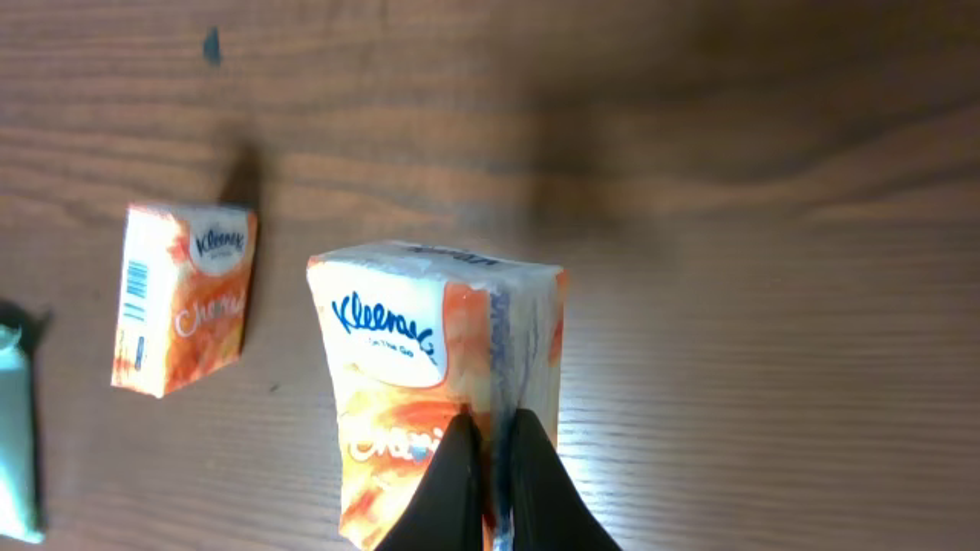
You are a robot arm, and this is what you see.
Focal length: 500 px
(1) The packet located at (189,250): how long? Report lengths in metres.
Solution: 0.075 metres
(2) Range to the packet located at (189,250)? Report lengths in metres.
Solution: 0.191 metres
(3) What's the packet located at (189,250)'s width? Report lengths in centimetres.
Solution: 5.0 centimetres
